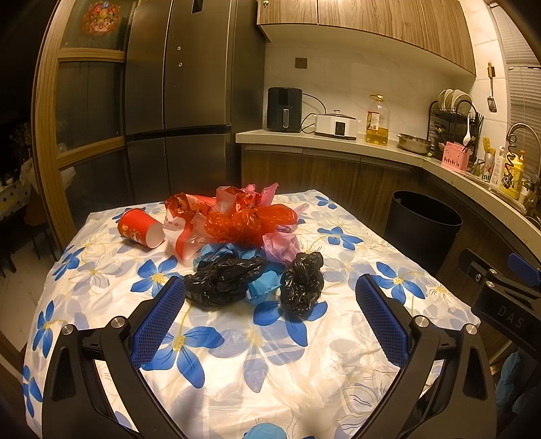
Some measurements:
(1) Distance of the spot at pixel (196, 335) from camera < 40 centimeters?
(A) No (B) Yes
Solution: B
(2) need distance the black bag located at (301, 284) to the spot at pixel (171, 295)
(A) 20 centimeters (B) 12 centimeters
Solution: A
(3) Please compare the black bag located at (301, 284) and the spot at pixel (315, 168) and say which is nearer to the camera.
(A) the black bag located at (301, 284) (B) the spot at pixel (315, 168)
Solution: A
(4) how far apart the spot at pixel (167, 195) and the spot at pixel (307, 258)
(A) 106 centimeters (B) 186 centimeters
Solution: A
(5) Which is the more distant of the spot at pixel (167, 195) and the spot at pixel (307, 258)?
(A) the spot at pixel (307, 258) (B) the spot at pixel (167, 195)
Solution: B
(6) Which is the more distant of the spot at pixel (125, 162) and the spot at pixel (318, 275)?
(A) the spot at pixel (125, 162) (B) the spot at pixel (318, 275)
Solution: A
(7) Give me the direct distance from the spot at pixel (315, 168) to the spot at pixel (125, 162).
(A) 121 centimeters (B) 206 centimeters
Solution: A
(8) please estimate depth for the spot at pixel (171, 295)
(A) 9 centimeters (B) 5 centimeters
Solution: A
